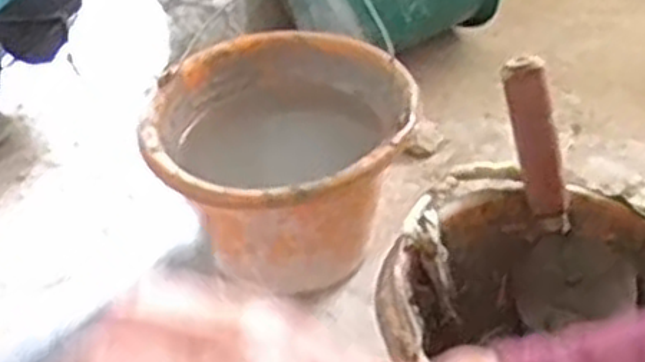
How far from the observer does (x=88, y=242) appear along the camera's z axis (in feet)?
3.289

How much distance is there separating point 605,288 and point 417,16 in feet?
1.402

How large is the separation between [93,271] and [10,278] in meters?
0.082

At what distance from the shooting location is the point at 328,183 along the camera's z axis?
2.558ft

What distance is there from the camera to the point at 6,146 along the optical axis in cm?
110.8

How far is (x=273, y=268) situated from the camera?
868 mm

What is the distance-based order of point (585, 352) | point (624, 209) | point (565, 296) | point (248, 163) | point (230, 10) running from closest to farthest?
point (585, 352) → point (624, 209) → point (565, 296) → point (248, 163) → point (230, 10)

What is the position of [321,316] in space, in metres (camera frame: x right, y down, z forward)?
(-0.001, 0.125, 0.900)

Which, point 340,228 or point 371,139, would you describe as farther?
point 371,139

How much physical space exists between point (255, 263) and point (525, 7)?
0.598 m

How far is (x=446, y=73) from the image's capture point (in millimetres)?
1178

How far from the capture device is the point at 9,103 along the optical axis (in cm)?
115.4

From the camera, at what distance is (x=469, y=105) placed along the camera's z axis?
113.3cm

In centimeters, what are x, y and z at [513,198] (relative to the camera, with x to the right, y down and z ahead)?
(14.6, 1.3, 74.7)

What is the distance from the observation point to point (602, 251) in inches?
30.22

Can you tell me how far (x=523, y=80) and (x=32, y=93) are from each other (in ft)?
2.206

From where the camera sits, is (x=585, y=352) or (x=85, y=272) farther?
(x=85, y=272)

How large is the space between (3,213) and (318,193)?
42.2 centimetres

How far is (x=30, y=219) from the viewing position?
1022 millimetres

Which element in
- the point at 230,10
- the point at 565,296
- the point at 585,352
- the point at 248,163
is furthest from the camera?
the point at 230,10

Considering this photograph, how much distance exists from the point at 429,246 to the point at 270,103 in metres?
0.292

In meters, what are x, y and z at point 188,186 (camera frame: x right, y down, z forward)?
(-0.110, 0.005, 0.795)
